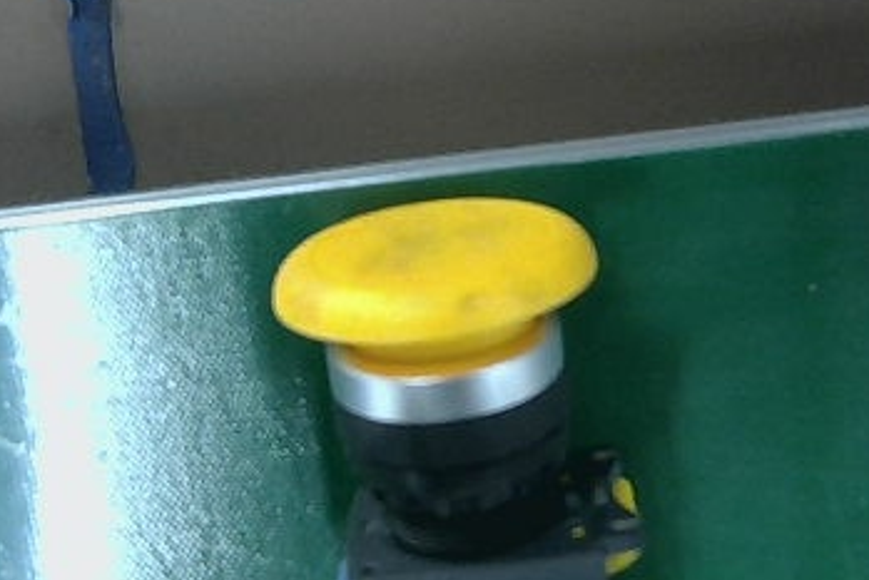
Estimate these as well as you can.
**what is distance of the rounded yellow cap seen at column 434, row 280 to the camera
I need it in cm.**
14.5 cm.

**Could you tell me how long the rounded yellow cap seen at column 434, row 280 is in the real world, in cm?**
4.4 cm.

